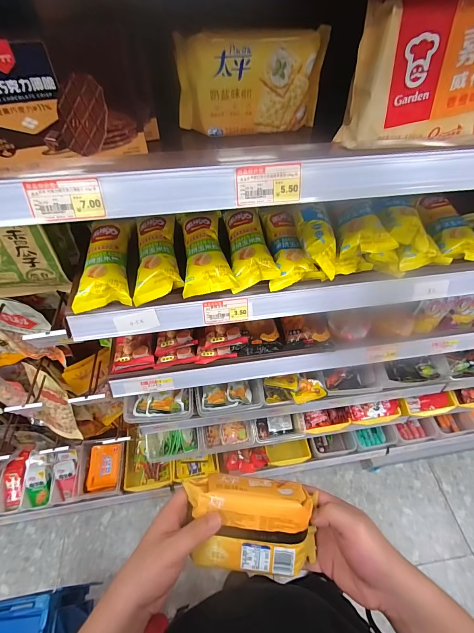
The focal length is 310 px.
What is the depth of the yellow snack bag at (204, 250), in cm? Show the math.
Edges: (202, 213), (209, 294)
Physical size ~ 13.2 cm
Size in the image = sqrt((209 - 202)**2 + (294 - 213)**2) = 81 px
Distance from the camera = focal length * physical size / size in the image = 310 * 13.2 / 81 = 50.5 cm
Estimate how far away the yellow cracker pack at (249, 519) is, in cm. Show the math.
Edges: (188, 501), (316, 501)
Physical size ~ 14.3 cm
Size in the image = 316 - 188 = 128 px
Distance from the camera = focal length * physical size / size in the image = 310 * 14.3 / 128 = 34.6 cm
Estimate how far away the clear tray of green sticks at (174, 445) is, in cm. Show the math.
Edges: (145, 448), (198, 441)
Physical size ~ 16.8 cm
Size in the image = sqrt((198 - 145)**2 + (448 - 441)**2) = 53 px
Distance from the camera = focal length * physical size / size in the image = 310 * 16.8 / 53 = 98.3 cm
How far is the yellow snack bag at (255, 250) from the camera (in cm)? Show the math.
Edges: (235, 210), (255, 285)
Physical size ~ 12.8 cm
Size in the image = sqrt((255 - 235)**2 + (285 - 210)**2) = 78 px
Distance from the camera = focal length * physical size / size in the image = 310 * 12.8 / 78 = 50.9 cm
